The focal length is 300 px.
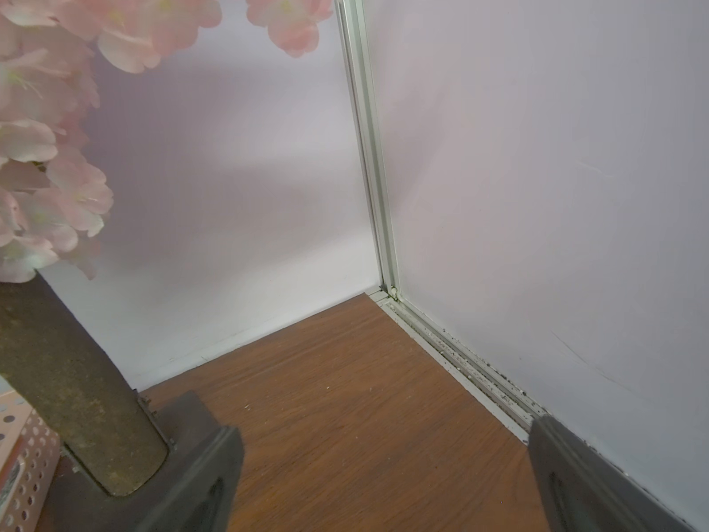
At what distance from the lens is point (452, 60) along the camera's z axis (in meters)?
0.329

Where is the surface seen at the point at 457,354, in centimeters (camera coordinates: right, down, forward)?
(15.2, 11.9, 42.6)

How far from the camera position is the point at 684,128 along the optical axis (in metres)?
0.179

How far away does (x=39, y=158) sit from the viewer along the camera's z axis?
0.194 meters

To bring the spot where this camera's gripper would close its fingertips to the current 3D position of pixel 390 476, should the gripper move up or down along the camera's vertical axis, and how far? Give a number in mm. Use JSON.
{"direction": "down", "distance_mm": 139}

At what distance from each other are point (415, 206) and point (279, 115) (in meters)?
0.246

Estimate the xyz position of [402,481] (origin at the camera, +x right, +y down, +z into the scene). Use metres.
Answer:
(0.046, 0.190, 0.279)

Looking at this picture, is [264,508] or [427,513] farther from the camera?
[264,508]

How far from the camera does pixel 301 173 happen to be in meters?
0.496

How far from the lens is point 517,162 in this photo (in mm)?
294

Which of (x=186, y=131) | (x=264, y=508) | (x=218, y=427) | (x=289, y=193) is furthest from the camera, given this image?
(x=289, y=193)

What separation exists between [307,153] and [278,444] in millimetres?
390

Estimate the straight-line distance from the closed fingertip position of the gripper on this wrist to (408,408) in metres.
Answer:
0.277

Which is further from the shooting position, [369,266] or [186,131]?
[369,266]

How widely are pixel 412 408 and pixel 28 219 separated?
359 mm

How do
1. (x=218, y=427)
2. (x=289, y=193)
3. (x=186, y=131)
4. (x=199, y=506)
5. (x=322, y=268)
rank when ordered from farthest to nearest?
(x=322, y=268) → (x=289, y=193) → (x=186, y=131) → (x=218, y=427) → (x=199, y=506)

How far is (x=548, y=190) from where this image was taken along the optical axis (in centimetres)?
27.3

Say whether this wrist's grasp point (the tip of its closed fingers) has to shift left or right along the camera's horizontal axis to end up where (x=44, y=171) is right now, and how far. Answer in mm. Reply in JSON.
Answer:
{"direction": "left", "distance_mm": 208}

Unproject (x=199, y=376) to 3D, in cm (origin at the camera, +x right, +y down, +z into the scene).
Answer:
(-24.1, 16.1, 48.1)

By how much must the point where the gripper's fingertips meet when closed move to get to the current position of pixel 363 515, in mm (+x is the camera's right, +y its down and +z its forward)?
(2, 155, 168)

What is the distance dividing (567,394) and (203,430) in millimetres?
431

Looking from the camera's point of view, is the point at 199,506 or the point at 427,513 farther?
the point at 427,513

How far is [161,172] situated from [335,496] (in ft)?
1.399

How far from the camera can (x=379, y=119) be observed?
484 millimetres

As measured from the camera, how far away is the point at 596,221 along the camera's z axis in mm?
244

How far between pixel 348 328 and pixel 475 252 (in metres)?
0.235

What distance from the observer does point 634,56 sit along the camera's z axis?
19.1 cm
